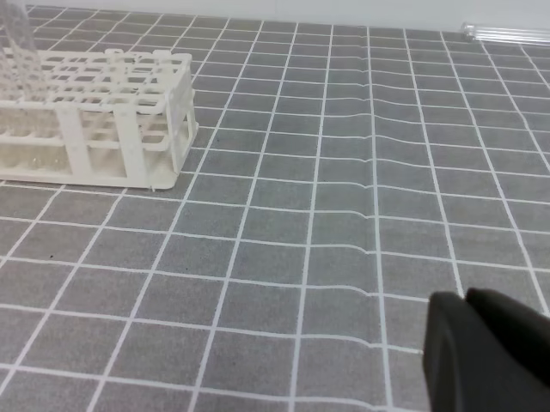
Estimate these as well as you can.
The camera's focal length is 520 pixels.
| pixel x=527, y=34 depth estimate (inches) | 27.1 |
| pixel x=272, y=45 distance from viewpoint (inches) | 26.1 |
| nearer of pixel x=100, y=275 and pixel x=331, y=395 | pixel x=331, y=395 |
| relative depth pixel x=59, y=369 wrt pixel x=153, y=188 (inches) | -5.0 |
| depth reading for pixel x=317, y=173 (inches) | 16.6 |
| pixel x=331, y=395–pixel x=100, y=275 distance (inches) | 6.3 |
